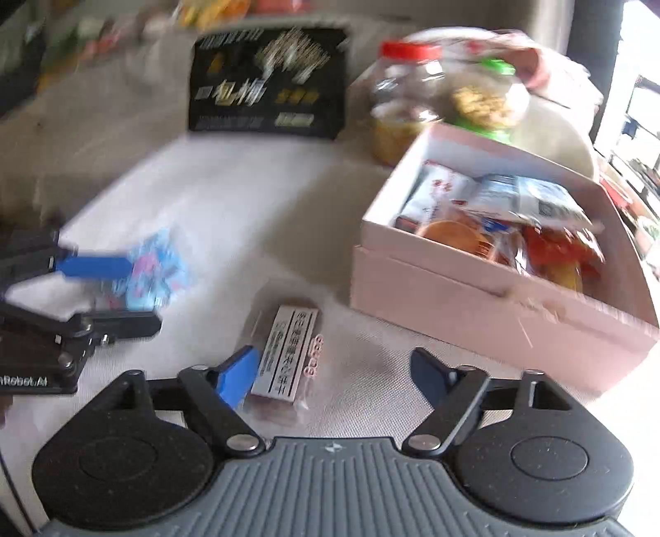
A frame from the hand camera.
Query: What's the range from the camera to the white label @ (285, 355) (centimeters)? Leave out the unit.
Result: 16.9
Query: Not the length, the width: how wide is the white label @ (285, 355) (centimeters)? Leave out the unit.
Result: 2.4
